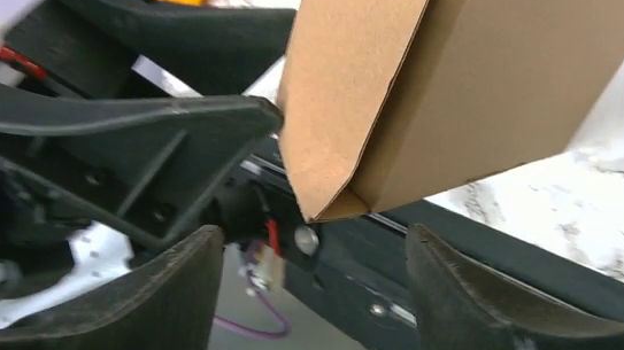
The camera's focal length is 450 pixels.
Is the cardboard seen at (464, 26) within a radius of 6 centimetres around the gripper fingertips? Yes or no?
Answer: no
